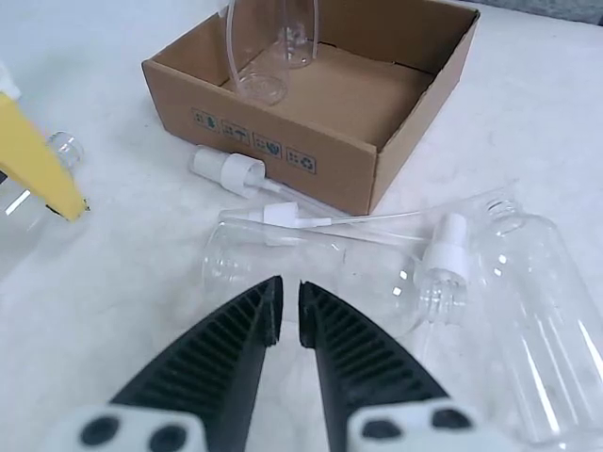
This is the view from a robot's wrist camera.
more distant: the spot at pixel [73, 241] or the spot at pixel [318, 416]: spot at pixel [73, 241]
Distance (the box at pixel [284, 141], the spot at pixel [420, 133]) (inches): 3.7
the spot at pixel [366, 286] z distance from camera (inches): 8.6
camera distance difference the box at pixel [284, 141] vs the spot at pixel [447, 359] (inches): 1.3
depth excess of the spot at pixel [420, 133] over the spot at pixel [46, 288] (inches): 1.8
